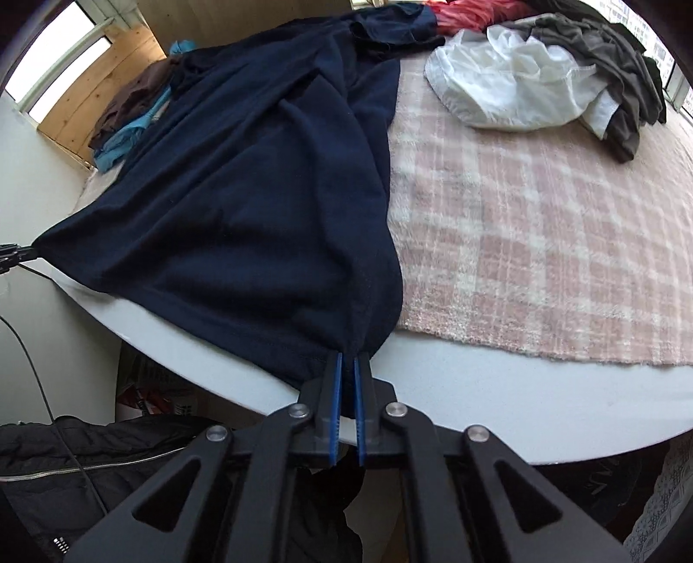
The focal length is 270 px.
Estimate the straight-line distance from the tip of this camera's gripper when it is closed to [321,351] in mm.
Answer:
15

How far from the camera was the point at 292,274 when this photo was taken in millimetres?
142

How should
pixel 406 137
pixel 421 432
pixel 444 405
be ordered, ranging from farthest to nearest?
pixel 406 137 > pixel 444 405 > pixel 421 432

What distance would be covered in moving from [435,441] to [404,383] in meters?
0.069

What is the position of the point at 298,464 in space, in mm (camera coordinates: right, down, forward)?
(-15, 53, 67)

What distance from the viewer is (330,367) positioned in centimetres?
10.6

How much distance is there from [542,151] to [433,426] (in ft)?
0.720

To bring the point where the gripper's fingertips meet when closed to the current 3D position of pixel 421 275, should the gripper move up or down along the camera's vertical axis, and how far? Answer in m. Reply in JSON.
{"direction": "up", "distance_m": 0.044}

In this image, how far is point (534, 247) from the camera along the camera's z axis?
0.445 feet

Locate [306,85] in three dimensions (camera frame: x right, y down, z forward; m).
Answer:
(-0.039, -0.190, 0.195)

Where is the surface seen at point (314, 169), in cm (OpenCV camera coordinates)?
(-2.1, -7.5, 15.6)

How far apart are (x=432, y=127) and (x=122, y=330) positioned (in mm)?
310

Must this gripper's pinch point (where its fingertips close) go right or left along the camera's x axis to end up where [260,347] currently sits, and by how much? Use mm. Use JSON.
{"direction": "left", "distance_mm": 49}

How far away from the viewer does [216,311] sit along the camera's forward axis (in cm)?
15.0

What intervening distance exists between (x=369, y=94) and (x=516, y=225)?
16.3 centimetres

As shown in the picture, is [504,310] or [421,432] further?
[504,310]

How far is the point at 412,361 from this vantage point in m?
0.135

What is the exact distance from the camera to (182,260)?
6.50 inches

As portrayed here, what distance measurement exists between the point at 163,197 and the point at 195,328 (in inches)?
5.17

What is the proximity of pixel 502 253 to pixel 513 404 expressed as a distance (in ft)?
0.287

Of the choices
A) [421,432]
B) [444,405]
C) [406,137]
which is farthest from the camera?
[406,137]

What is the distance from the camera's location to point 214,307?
0.496 feet

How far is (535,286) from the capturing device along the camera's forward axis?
5.08 inches

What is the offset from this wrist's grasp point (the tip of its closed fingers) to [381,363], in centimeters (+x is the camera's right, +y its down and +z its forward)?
(1.7, 0.2, 0.7)

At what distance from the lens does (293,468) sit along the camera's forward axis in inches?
2.42

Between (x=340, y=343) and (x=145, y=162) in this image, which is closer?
(x=340, y=343)

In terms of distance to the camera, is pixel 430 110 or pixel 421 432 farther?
pixel 430 110
